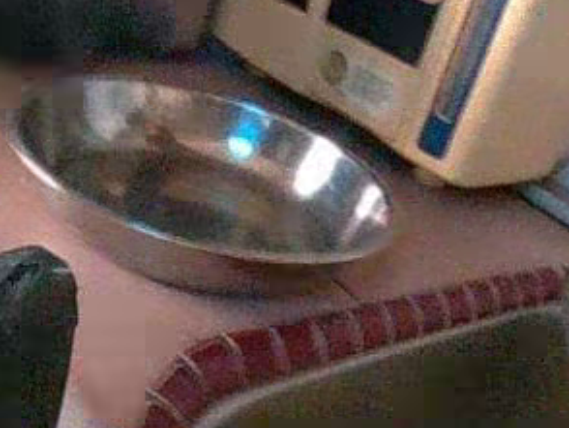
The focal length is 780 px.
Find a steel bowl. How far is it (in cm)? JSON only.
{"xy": [211, 194], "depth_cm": 35.9}
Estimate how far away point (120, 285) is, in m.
0.28
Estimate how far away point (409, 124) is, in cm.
40.4
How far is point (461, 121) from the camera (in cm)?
38.4
